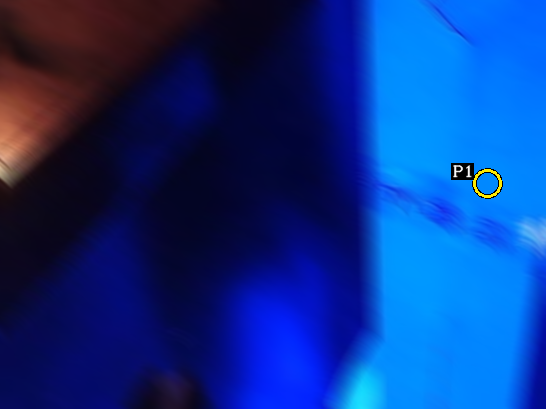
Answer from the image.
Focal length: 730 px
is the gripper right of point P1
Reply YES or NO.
NO
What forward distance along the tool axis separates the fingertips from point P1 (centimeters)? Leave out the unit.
28.3
